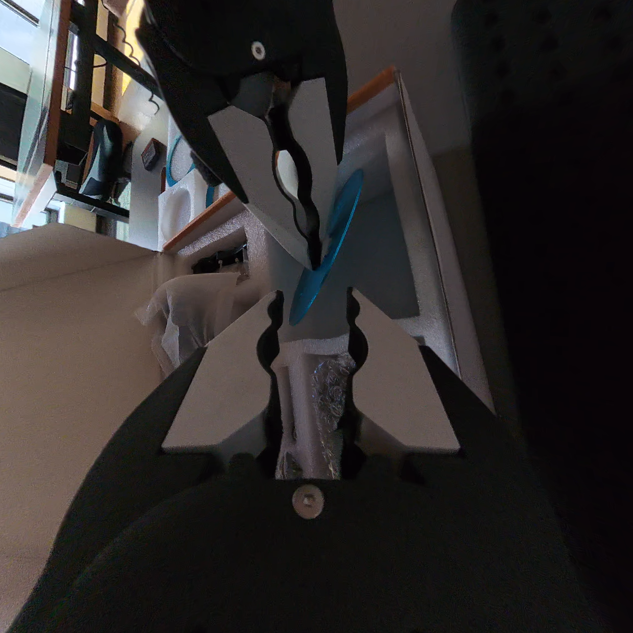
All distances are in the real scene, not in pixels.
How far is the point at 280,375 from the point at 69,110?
1806 millimetres

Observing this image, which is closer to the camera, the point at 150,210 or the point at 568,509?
the point at 568,509

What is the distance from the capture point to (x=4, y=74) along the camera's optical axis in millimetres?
2293

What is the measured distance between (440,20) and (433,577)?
1.179ft

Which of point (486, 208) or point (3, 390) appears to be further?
point (3, 390)

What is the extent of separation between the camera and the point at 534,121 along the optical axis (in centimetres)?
16.5

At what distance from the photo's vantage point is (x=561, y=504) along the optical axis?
0.144 m

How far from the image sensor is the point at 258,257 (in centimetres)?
23.2

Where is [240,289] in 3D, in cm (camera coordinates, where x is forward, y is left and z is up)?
(24.0, 6.9, 2.5)

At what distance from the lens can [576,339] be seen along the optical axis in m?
0.145

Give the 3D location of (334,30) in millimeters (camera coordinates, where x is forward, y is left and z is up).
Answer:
(128, -8, 138)

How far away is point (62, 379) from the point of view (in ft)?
1.028

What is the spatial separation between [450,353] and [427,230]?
0.219 feet

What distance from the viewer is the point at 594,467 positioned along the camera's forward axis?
0.447 ft

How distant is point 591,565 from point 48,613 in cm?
21.8

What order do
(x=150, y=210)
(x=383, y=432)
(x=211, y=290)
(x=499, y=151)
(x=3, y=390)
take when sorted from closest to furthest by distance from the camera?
(x=383, y=432), (x=499, y=151), (x=211, y=290), (x=3, y=390), (x=150, y=210)

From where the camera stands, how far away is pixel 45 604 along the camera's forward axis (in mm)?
42

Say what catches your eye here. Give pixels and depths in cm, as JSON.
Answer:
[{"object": "shelving", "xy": [85, 137], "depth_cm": 117.4}]
